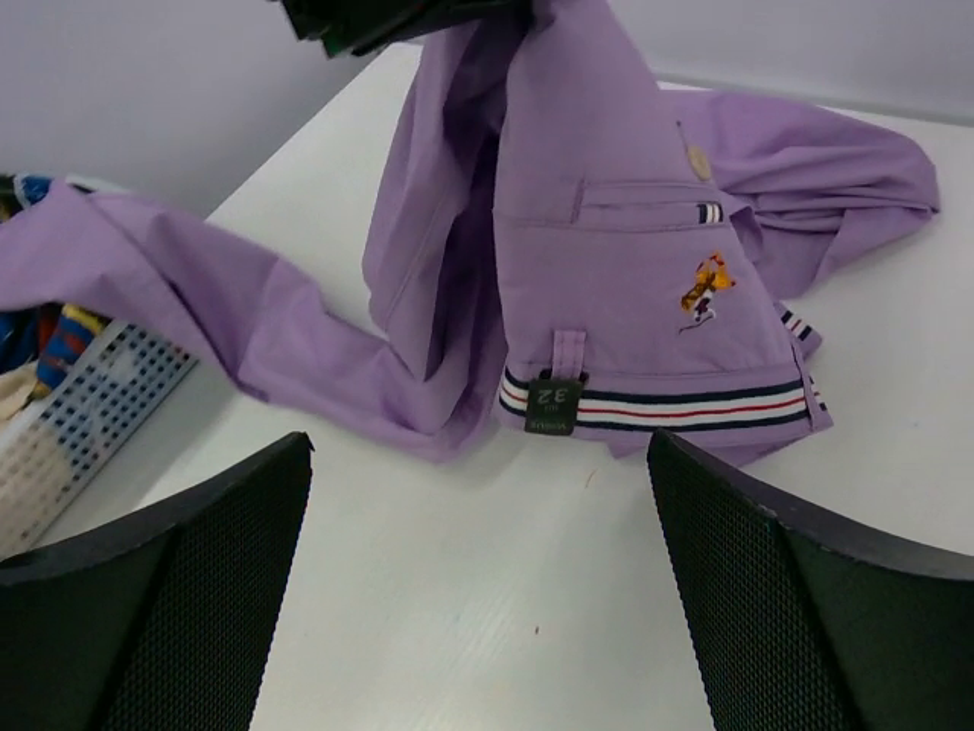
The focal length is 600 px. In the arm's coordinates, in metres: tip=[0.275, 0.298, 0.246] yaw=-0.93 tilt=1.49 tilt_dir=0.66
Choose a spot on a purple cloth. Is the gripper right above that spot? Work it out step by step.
Purple cloth: at (556, 105)
Where the gripper would land: (582, 636)
Error right in the picture ≈ 0.031 m (measured in the arm's xy plane; from this camera angle, the point appears left of the landing spot)
Error up in the picture ≈ 0.119 m
Picture right, in the arm's axes = (cos(yaw), sin(yaw)) = (cos(-0.93), sin(-0.93)) = (0.598, -0.802)
Picture up, in the arm's axes = (-sin(yaw), cos(yaw)) = (0.802, 0.598)
Move = error right · picture right + error up · picture up = 0.031 · (0.598, -0.802) + 0.119 · (0.802, 0.598) = (0.114, 0.046) m
Goal = tip + move = (0.275, 0.298) + (0.114, 0.046) = (0.389, 0.344) m
Length of the move = √(0.114² + 0.046²) = 0.123 m
Lined up (within 0.02 m)? 0.123 ≥ 0.02, so no
